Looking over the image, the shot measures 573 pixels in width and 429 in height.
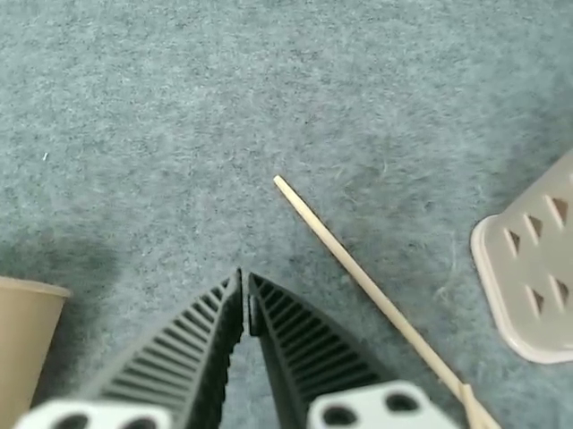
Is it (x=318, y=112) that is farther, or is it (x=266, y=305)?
(x=318, y=112)

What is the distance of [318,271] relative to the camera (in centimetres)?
18.7

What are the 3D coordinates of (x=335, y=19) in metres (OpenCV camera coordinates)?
(0.032, -0.109, 0.230)

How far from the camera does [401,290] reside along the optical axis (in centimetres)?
18.5

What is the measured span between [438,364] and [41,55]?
0.248 metres

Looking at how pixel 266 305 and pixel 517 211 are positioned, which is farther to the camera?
pixel 517 211

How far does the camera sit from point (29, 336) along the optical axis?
15.1cm

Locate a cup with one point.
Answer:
(20, 344)

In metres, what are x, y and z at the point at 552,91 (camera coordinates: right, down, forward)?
(0.147, -0.065, 0.219)

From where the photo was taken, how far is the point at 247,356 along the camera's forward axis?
0.580 ft

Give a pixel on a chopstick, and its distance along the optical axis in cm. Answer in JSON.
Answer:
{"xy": [358, 279], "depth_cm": 18.3}

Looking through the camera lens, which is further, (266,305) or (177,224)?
(177,224)

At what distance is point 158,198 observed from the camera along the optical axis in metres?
0.195

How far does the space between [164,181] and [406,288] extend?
12.5 cm

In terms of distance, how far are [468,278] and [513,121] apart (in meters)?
0.089

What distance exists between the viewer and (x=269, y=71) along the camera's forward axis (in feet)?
0.716

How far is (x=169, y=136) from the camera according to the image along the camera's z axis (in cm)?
20.5

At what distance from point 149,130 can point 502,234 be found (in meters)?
0.170

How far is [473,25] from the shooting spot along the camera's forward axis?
0.230m
